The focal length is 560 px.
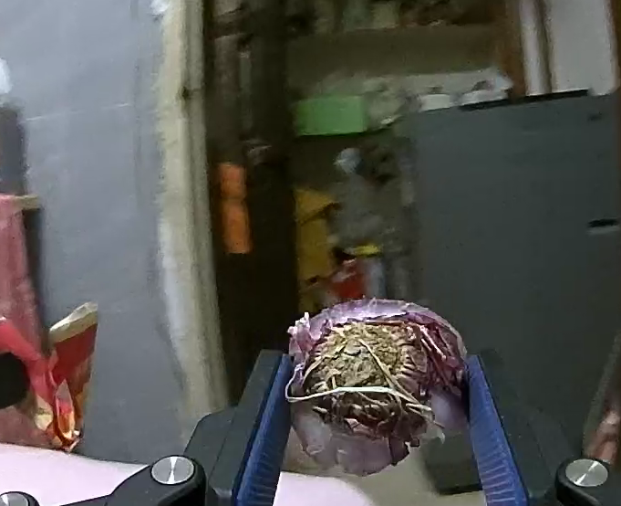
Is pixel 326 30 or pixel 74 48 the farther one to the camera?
pixel 326 30

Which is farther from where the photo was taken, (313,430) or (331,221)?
(331,221)

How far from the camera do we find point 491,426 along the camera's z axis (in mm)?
94

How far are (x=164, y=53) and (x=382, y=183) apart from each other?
1.046 meters

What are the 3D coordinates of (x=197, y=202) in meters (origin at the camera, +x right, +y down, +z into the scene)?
(-0.166, -0.072, 0.808)

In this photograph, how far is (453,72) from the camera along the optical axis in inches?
76.15

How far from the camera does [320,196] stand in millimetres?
1724

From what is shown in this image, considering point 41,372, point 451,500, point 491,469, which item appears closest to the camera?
point 491,469

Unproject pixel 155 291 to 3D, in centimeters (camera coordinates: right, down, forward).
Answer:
(-22.8, 5.8, 80.2)

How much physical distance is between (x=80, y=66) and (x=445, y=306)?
2.656 feet

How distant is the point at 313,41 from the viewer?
1.958 m

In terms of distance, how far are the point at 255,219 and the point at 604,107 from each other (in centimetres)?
98.9

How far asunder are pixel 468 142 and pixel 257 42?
2.602ft

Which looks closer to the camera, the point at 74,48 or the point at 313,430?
the point at 313,430

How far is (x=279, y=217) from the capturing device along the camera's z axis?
5.284 feet

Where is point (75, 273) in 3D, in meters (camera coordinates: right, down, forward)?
(-0.362, 0.035, 0.809)

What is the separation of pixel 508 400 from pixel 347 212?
5.525ft

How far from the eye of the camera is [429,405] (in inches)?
4.20

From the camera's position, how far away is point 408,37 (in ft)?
6.351

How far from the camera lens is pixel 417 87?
6.401ft

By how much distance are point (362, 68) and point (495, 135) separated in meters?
1.022

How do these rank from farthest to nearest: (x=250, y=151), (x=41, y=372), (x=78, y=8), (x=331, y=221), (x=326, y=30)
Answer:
(x=326, y=30)
(x=331, y=221)
(x=250, y=151)
(x=78, y=8)
(x=41, y=372)

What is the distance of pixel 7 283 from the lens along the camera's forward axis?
0.696 meters
